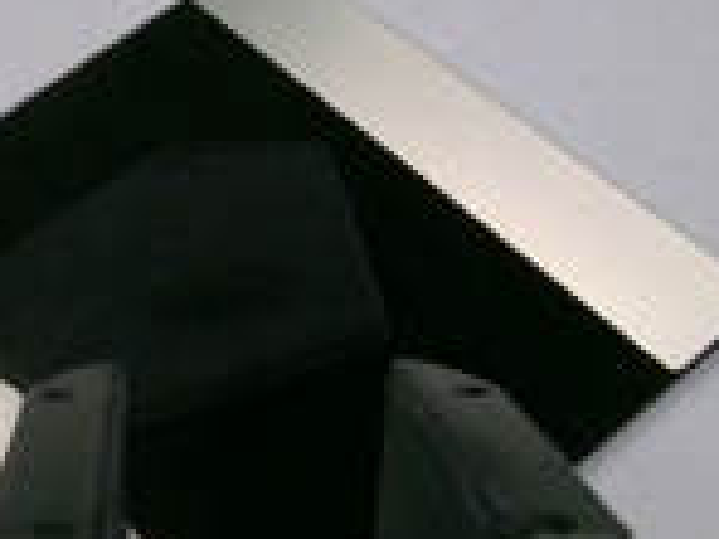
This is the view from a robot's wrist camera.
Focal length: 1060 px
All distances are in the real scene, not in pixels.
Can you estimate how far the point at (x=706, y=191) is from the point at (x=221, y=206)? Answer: 10.8 cm.
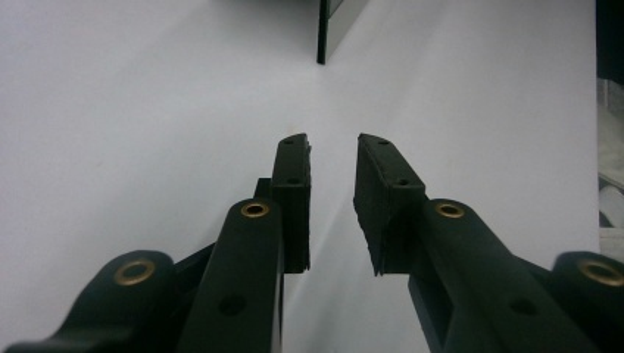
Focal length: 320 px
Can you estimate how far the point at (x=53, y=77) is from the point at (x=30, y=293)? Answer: 10.8 cm.
